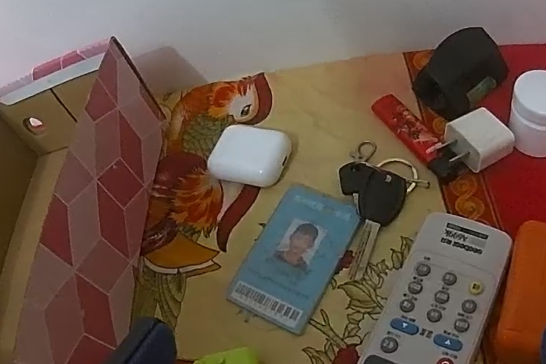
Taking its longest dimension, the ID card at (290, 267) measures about 8.8 centimetres.
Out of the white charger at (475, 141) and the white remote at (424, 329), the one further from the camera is the white charger.
